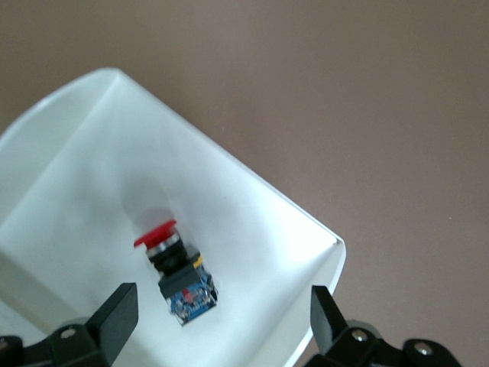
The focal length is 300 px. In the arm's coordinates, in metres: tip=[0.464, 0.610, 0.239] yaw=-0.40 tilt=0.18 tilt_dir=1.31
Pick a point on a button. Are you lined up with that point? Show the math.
Button: at (172, 268)
Going straight down, the gripper lands at: (236, 258)
Error right in the picture ≈ -0.050 m
Error up in the picture ≈ -0.004 m
Picture right, in the arm's axes = (cos(yaw), sin(yaw)) = (cos(-0.40), sin(-0.40)) = (0.921, -0.389)
Picture up, in the arm's axes = (-sin(yaw), cos(yaw)) = (0.389, 0.921)
Move = error right * picture right + error up * picture up = -0.050 * (0.921, -0.389) + (-0.004) * (0.389, 0.921) = (-0.048, 0.016) m
Goal = tip + move = (0.464, 0.610) + (-0.048, 0.016) = (0.416, 0.626) m
Length of the move = sqrt((-0.048)^2 + 0.016^2) = 0.051 m
Lined up (within 0.02 m)? 0.051 >= 0.02, so no
